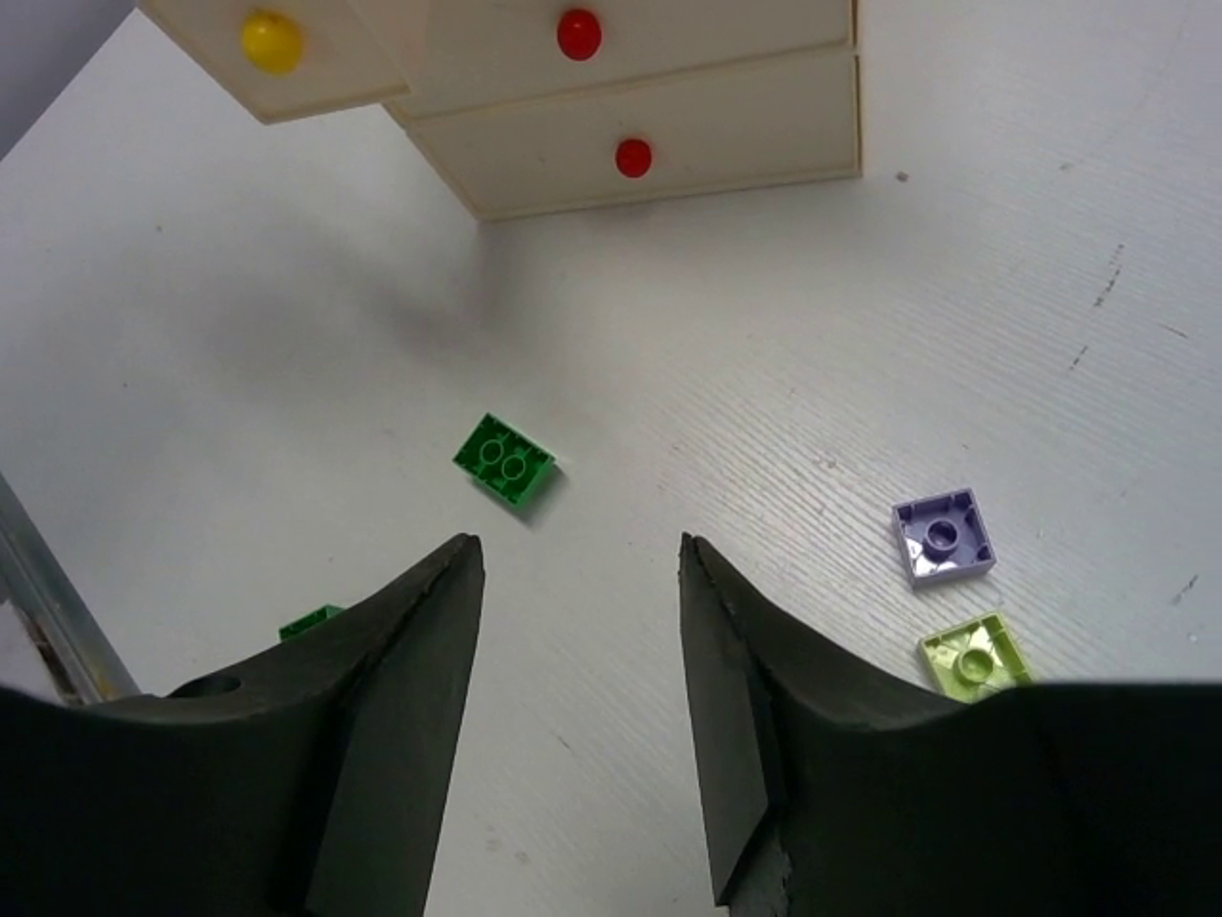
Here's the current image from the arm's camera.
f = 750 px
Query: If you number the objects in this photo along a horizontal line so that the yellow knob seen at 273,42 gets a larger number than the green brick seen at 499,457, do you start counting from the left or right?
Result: Right
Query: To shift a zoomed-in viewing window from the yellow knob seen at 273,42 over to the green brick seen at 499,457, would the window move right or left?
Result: Right
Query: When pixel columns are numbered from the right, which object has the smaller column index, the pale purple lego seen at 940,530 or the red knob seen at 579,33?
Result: The pale purple lego
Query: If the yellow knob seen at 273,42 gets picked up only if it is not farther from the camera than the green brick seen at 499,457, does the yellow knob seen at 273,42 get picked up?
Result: Yes
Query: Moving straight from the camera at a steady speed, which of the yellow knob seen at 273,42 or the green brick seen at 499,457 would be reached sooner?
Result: The yellow knob
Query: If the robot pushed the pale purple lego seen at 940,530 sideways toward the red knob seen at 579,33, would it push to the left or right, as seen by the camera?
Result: Left
